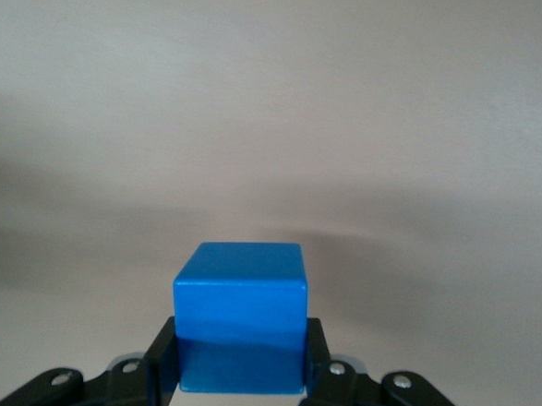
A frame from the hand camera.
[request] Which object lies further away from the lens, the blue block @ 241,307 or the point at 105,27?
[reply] the point at 105,27
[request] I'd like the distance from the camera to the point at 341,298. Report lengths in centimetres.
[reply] around 30.3 centimeters
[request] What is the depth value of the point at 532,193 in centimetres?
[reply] around 27.8 centimeters
